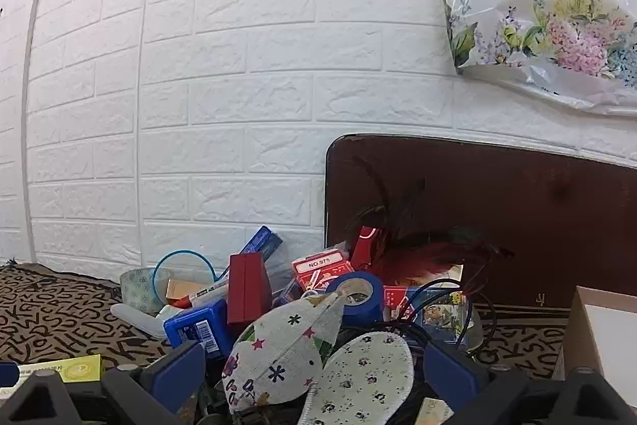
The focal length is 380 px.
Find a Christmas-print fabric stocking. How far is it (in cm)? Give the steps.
Position in the image: (274, 361)
Opposite edges: (222, 378), (337, 332)
Apparent size = sqrt((337 - 222)**2 + (378 - 332)**2) = 124 px
Real size ~ 8.5 cm
Distance = focal length * real size / apparent size = 380 * 8.5 / 124 = 26.0 cm
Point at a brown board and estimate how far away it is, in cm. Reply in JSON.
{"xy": [577, 221], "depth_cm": 44.8}
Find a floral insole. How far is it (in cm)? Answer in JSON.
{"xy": [365, 382], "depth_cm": 28.2}
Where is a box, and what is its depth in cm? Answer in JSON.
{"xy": [630, 341], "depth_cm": 28.1}
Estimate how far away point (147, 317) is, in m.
0.477
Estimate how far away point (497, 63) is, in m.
0.396
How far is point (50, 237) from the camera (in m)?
0.654
